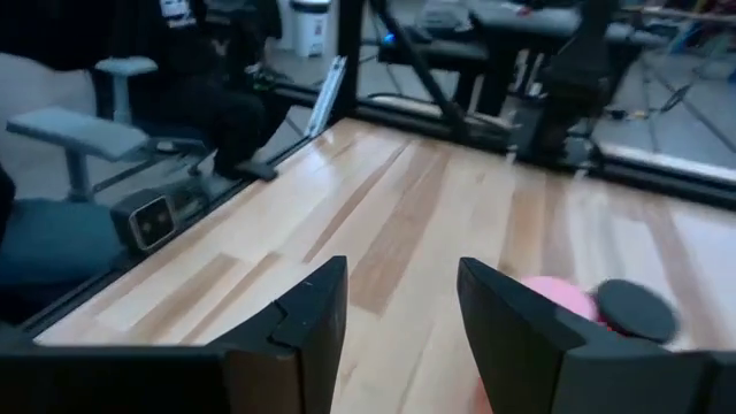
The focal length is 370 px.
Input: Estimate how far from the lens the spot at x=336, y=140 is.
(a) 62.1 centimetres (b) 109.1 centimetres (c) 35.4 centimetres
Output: (a) 62.1 centimetres
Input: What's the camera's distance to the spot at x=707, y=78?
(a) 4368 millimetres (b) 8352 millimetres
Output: (a) 4368 millimetres
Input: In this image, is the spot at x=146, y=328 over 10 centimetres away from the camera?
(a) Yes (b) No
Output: (a) Yes
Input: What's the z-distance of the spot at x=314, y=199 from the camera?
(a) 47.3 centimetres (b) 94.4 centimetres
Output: (a) 47.3 centimetres
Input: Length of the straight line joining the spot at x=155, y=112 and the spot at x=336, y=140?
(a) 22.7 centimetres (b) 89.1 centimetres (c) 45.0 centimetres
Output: (b) 89.1 centimetres
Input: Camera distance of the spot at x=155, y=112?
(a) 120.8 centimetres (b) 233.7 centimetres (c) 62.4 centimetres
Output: (a) 120.8 centimetres
